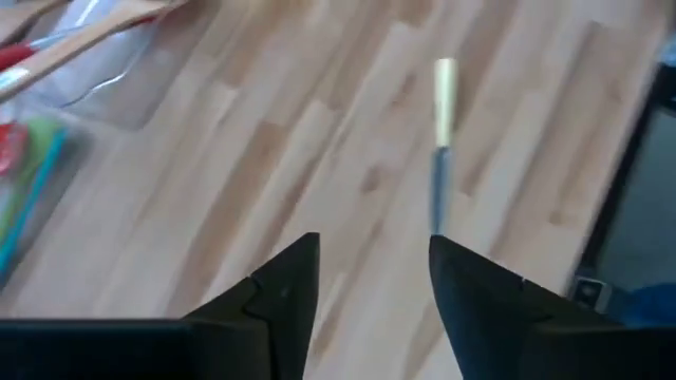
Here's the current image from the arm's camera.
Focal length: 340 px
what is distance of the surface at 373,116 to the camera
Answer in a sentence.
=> The distance from the camera to the surface at 373,116 is 0.414 m.
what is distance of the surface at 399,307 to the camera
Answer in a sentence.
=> The distance from the camera to the surface at 399,307 is 0.385 m.
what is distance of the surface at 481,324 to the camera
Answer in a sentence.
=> The distance from the camera to the surface at 481,324 is 0.073 m.
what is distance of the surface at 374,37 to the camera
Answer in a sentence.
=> The distance from the camera to the surface at 374,37 is 0.427 m.
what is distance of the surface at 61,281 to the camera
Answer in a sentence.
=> The distance from the camera to the surface at 61,281 is 0.390 m.
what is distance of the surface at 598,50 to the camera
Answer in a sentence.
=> The distance from the camera to the surface at 598,50 is 0.424 m.
